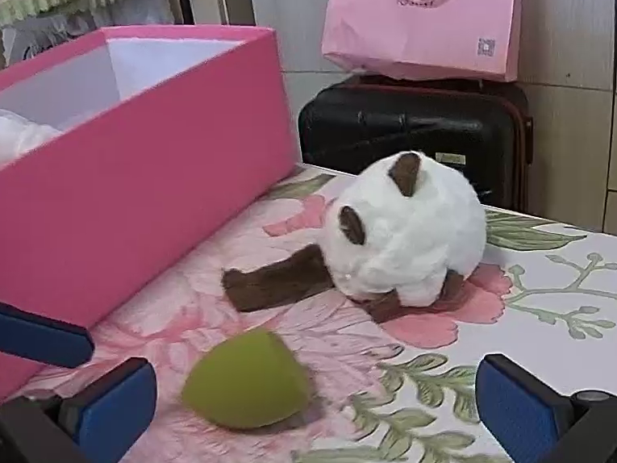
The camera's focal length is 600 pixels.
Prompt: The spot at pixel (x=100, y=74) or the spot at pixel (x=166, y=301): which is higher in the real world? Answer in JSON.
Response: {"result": "spot at pixel (x=100, y=74)"}

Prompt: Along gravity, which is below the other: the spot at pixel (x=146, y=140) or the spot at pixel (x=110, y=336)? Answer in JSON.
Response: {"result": "spot at pixel (x=110, y=336)"}

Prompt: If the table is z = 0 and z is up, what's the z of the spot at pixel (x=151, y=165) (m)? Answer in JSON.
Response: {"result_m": 0.068}

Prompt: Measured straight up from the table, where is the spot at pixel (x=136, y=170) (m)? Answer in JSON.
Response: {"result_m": 0.070}

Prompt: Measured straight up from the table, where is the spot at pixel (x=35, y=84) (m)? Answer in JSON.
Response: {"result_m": 0.092}

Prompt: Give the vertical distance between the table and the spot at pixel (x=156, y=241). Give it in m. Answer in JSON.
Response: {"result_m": 0.023}

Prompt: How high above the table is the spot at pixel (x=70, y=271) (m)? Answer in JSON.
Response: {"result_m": 0.040}

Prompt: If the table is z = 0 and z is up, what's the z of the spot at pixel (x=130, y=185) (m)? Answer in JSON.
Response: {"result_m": 0.064}

